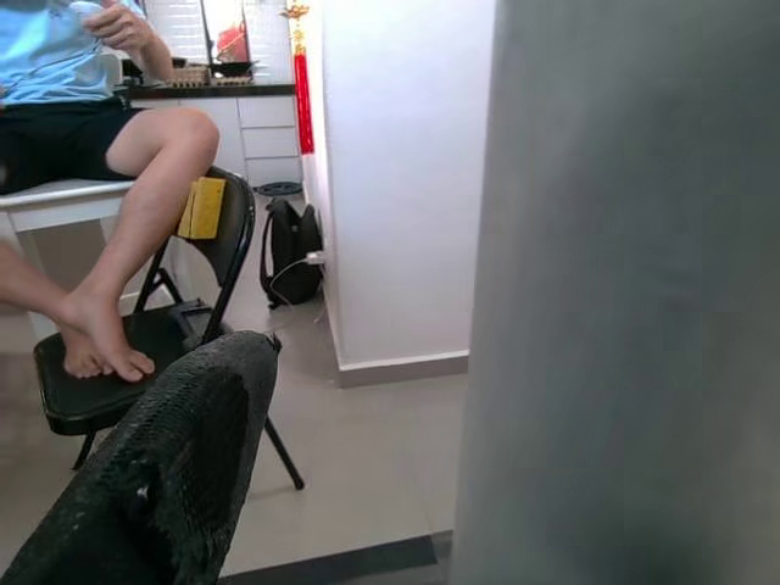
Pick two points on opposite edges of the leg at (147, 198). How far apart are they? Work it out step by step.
True size: about 47.2 cm
Endpoints: (103, 355), (173, 111)
Size in the image = sqrt((173 - 103)^2 + (355 - 111)^2) = 254 px
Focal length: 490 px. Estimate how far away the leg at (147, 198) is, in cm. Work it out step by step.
Depth = focal length * true size / size in the image = 490 * 47.2 / 254 = 91.1 cm
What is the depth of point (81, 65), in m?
1.024
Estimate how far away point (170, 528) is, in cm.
6.3
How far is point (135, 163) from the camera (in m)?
0.941
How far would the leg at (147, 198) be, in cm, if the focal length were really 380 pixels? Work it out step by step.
Depth = focal length * true size / size in the image = 380 * 47.2 / 254 = 70.6 cm
